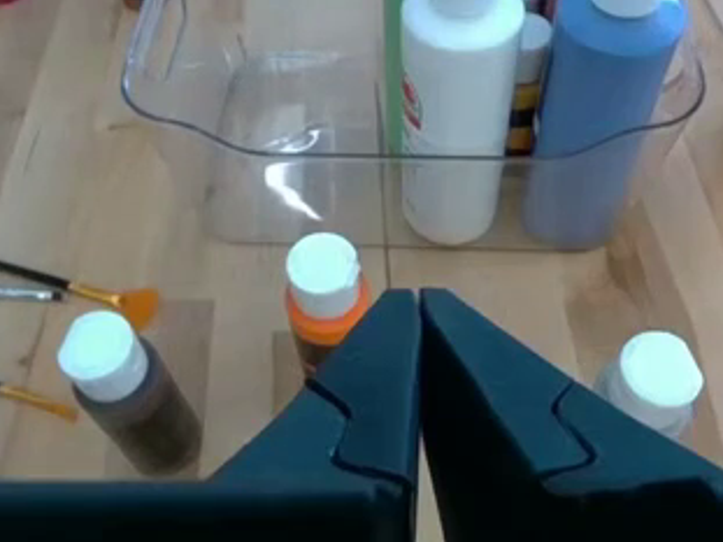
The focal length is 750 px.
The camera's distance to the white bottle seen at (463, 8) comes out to 280mm.
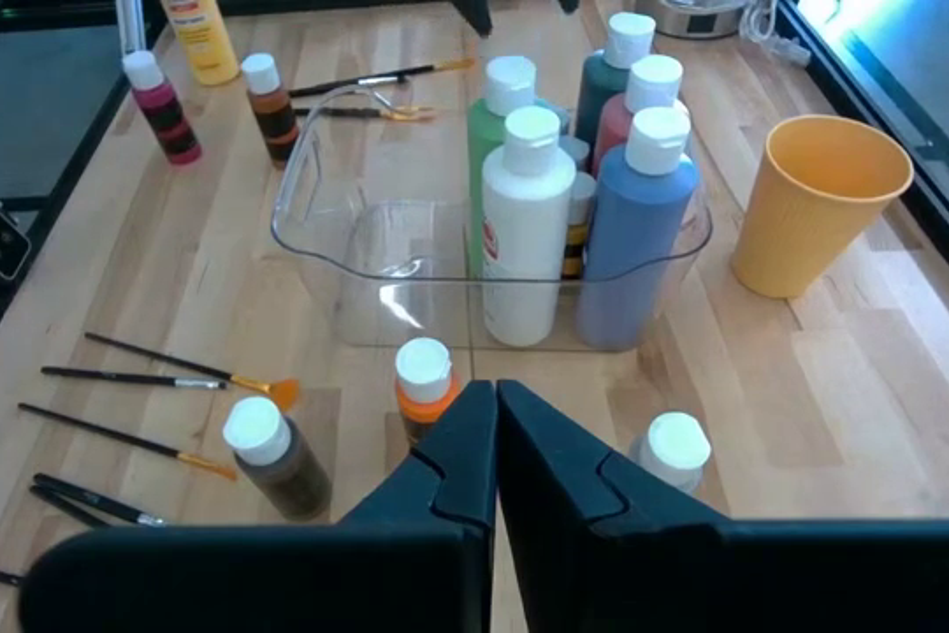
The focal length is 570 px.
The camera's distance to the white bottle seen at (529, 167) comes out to 280mm.
